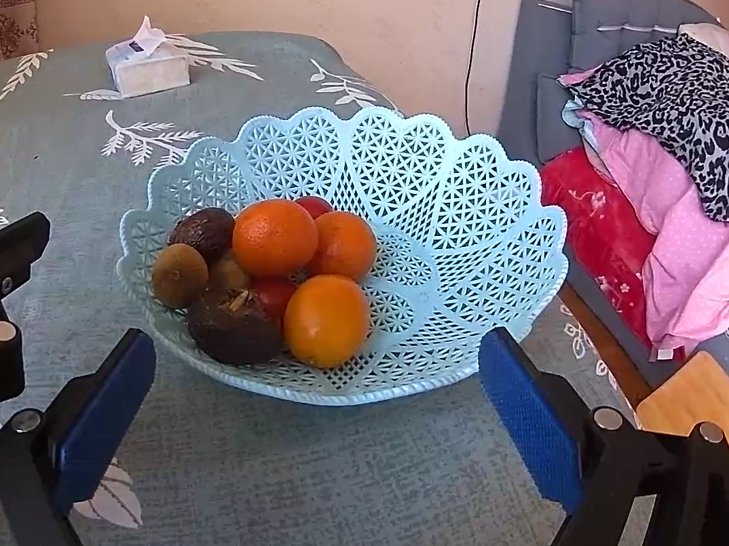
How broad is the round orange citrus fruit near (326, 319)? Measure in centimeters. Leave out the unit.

3.5

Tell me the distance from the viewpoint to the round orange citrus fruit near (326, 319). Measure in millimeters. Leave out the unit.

165

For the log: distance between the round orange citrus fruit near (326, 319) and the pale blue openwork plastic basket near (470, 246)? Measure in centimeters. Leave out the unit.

10.5

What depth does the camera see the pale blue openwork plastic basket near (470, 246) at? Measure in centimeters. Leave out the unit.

22.4

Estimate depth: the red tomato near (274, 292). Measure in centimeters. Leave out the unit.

18.9

